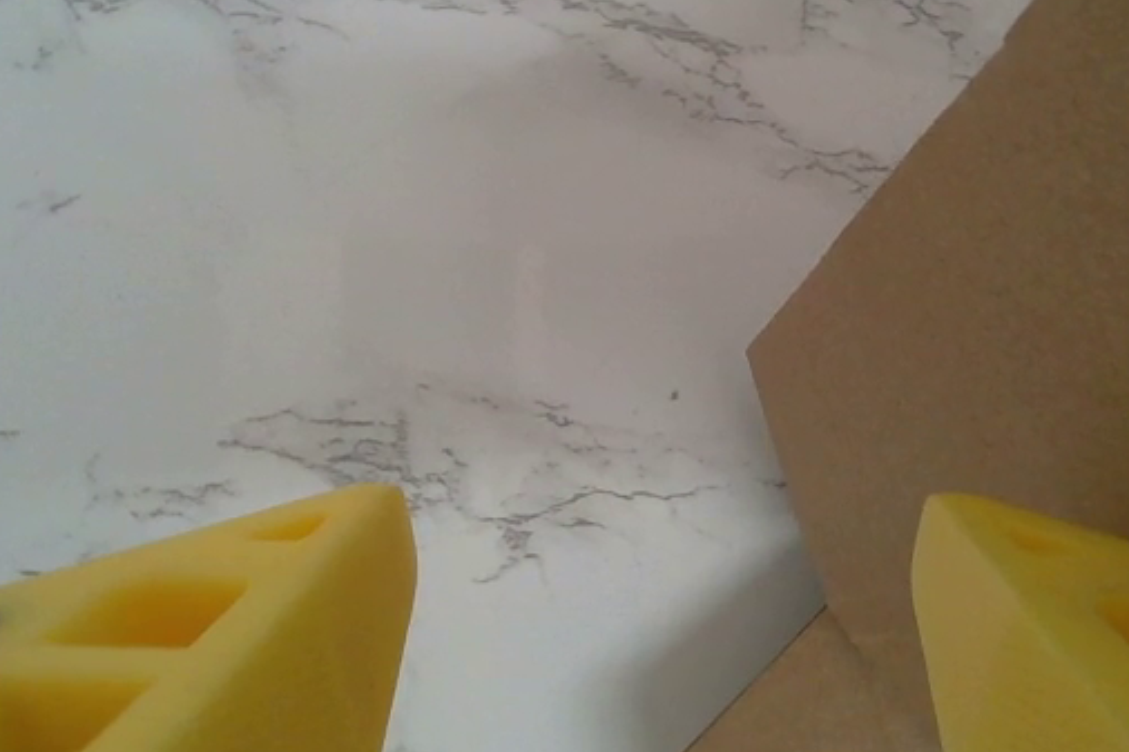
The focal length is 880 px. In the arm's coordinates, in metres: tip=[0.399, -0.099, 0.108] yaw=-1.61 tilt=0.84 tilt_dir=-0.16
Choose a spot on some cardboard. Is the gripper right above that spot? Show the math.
Cardboard: pixel (1096, 313)
Going straight down, the gripper lands at: (606, 541)
Gap right in the picture ≈ 0.041 m
Gap up in the picture ≈ 0.023 m
Picture right, in the arm's axes = (cos(yaw), sin(yaw)) = (cos(-1.61), sin(-1.61)) = (-0.039, -0.999)
Picture up, in the arm's axes = (-sin(yaw), cos(yaw)) = (0.999, -0.039)
Move = gap right * picture right + gap up * picture up = 0.041 * (-0.039, -0.999) + 0.023 * (0.999, -0.039) = (0.021, -0.042) m
Target = tip + move = (0.399, -0.099) + (0.021, -0.042) = (0.420, -0.141) m
Distance to move = sqrt(0.021^2 + (-0.042)^2) = 0.047 m
Lined up (within 0.02 m)? 0.047 >= 0.02, so no
